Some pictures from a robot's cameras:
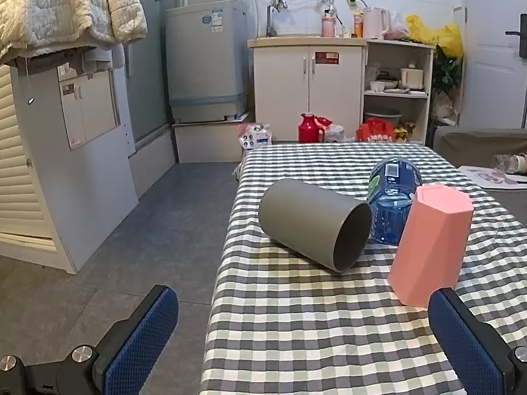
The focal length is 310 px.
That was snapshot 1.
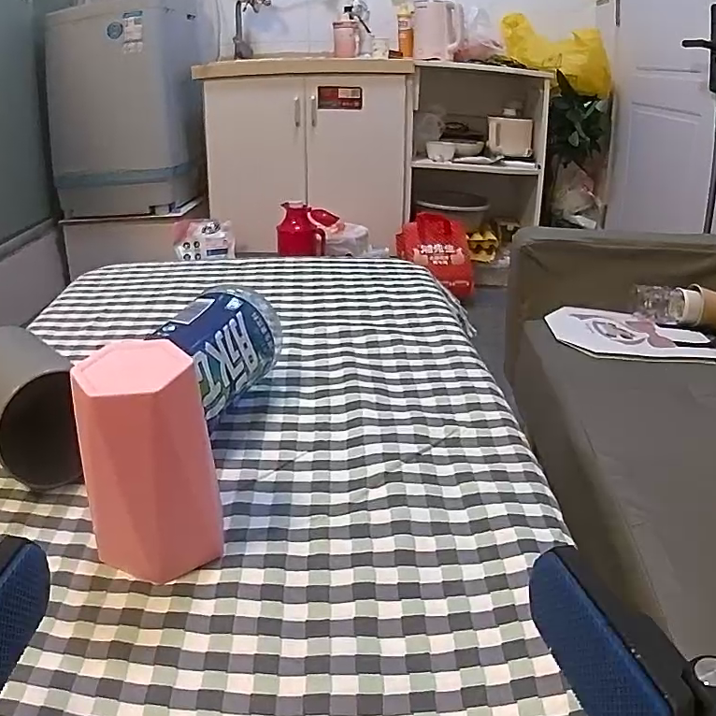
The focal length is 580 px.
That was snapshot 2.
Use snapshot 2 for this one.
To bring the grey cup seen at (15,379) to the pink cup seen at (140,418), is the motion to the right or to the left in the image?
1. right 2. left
1
